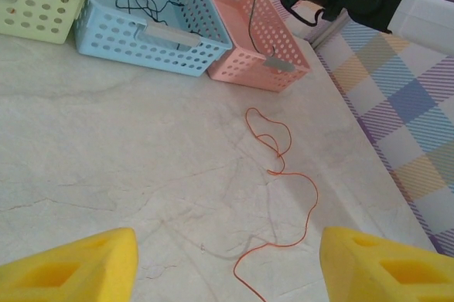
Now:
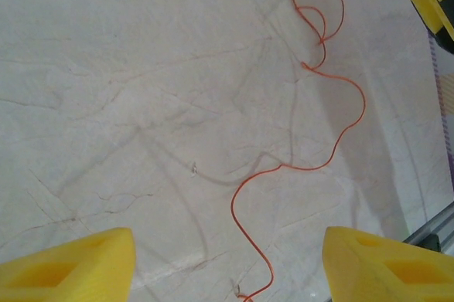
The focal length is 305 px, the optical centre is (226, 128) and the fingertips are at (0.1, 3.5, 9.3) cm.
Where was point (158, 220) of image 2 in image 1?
[182, 285]
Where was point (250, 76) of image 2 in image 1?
[232, 183]
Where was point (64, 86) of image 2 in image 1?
[117, 197]
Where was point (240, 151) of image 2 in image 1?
[234, 234]
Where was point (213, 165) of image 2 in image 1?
[216, 245]
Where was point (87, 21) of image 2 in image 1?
[128, 160]
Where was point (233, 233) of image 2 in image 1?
[239, 298]
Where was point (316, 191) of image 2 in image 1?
[302, 264]
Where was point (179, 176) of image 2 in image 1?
[192, 253]
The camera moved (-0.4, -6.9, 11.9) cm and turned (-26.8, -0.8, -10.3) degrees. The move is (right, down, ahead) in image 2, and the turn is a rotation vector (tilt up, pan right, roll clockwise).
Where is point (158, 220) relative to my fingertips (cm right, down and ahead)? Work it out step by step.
Match in image 1: (182, 285)
Lens distortion: small
Corrected for the turn = (182, 285) rotated by (26.8, 0.8, 10.3) degrees = (178, 122)
Shift in y = 122 - 220 = -98 px
Pixels from centre = 122 - 128 = -6 px
Depth = (focal length * move down - pixels from centre * move ahead) / shift = (305 * (-6.9) - (-6) * 11.9) / (-98) = (-2104.5 - (-71.4)) / (-98) = -2033.1 / (-98) = 20.7 cm
Right of the camera = (x - centre x) * depth / focal length = (158 - 226) * 20.7 / 305 = -4.6 cm
Down from the camera = (y - centre y) * depth / focal length = (220 - 128) * 20.7 / 305 = 6.2 cm
From the fingertips = (right, down, depth) - fingertips = (-4.6, 6.2, 20.7) - (0.1, 3.5, 9.3) = (-4.7, 2.7, 11.4) cm
If I closed now, would that point be between the fingertips? no
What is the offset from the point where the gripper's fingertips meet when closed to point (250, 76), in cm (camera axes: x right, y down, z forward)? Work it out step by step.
Match in image 1: (232, 183)
Lens distortion: small
Corrected for the turn = (232, 183) rotated by (26.8, 0.8, 10.3) degrees = (240, 39)
Shift in y = 39 - 76 = -37 px
Pixels from centre = 39 - 128 = -89 px
Depth = (focal length * move down - pixels from centre * move ahead) / shift = (305 * (-6.9) - (-89) * 11.9) / (-37) = (-2104.5 - (-1059.1)) / (-37) = -1045.4 / (-37) = 28.3 cm
Right of the camera = (x - centre x) * depth / focal length = (250 - 226) * 28.3 / 305 = 2.2 cm
Down from the camera = (y - centre y) * depth / focal length = (76 - 128) * 28.3 / 305 = -4.8 cm
From the fingertips = (right, down, depth) - fingertips = (2.2, -4.8, 28.3) - (0.1, 3.5, 9.3) = (2.1, -8.3, 19.0) cm
If I closed now, would that point be between the fingertips? no
